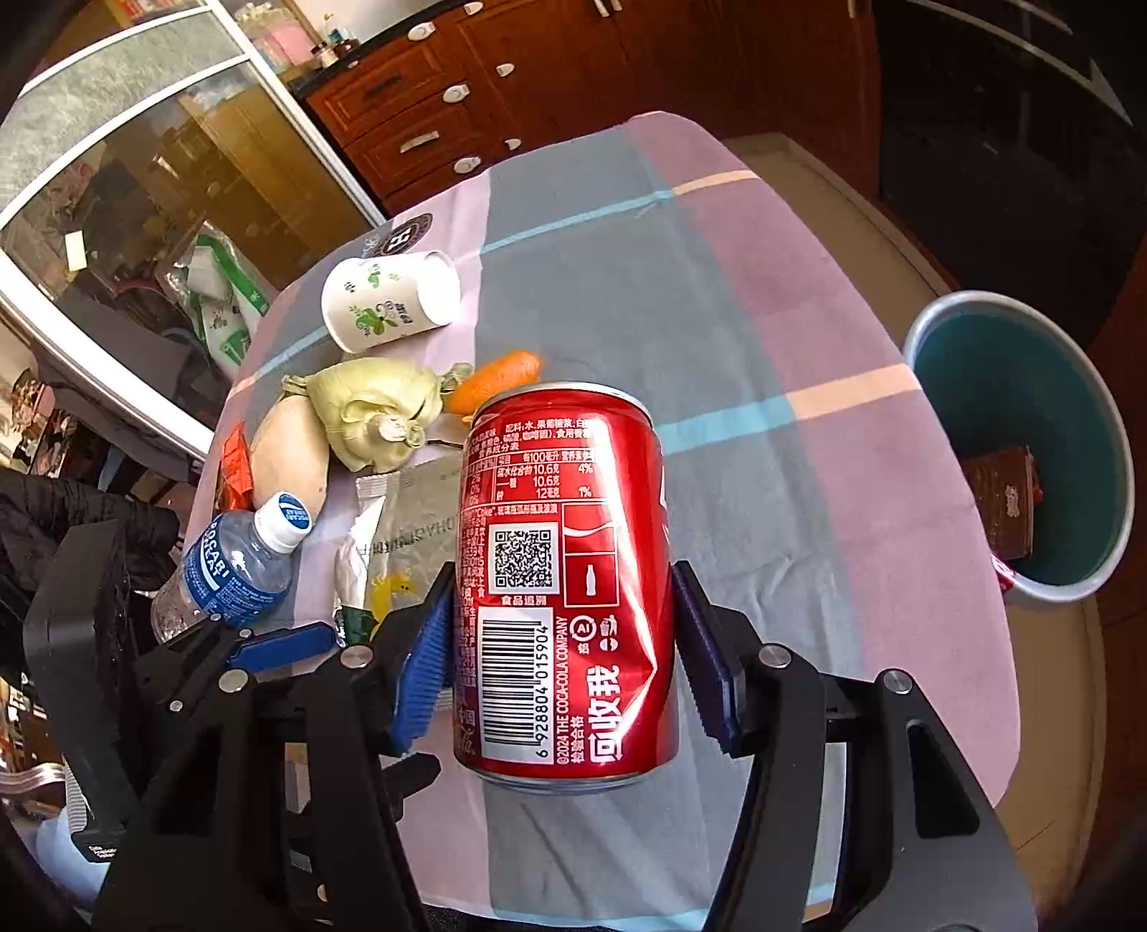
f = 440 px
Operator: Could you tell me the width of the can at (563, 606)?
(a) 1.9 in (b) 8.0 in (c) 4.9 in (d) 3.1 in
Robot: (a) 1.9 in
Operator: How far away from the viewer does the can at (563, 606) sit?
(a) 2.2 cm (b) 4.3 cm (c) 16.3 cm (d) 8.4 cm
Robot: (d) 8.4 cm
